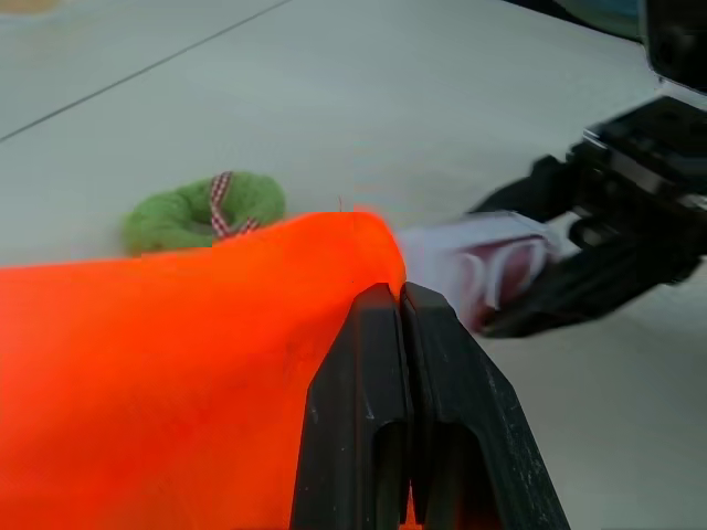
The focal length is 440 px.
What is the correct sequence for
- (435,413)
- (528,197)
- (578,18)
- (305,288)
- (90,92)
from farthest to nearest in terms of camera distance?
(578,18), (90,92), (528,197), (305,288), (435,413)

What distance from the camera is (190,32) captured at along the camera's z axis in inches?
14.46

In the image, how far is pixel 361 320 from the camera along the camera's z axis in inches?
3.06

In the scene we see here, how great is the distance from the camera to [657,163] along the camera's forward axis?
0.458 ft

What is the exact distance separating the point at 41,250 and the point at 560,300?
215 millimetres

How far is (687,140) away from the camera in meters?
0.141

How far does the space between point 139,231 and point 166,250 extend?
0.054 feet

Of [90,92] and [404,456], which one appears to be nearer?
[404,456]

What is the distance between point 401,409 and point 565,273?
3.93 inches

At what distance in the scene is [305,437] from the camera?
61 millimetres

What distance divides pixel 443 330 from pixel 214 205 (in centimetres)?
15.1

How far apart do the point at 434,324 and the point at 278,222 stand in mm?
146

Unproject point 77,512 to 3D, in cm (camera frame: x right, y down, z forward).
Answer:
(-7.3, 6.6, 11.5)

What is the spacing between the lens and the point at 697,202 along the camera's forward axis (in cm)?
13.4

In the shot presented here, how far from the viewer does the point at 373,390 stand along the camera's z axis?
6.4cm

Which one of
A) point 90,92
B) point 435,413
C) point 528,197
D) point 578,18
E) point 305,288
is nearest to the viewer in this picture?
point 435,413

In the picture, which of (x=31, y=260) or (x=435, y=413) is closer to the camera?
(x=435, y=413)

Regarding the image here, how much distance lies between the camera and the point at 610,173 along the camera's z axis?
0.154m

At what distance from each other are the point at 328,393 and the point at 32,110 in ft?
0.968

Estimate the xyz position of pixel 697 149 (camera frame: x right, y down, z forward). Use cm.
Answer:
(11.1, -3.8, 13.8)

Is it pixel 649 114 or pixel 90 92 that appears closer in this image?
pixel 649 114

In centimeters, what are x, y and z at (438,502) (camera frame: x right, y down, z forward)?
(1.3, 3.5, 6.4)

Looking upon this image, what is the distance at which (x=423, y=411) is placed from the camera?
0.062 metres
